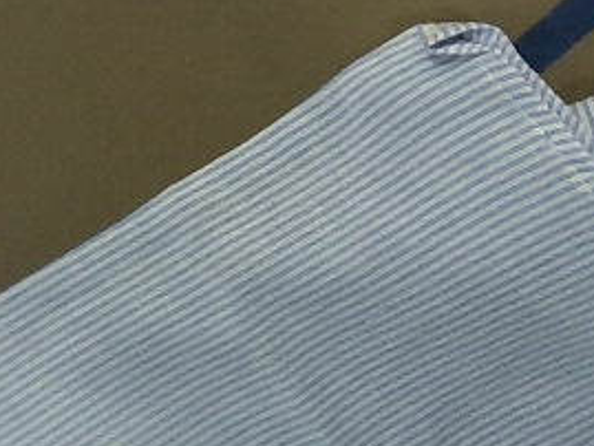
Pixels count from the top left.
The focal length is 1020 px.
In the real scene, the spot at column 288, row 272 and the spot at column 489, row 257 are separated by 0.05 metres, point to point.
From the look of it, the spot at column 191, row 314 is 0.26 metres from the camera.
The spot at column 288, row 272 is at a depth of 0.25 metres.
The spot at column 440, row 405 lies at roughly 0.25 metres from the camera.
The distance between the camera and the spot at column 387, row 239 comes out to 0.25 metres.
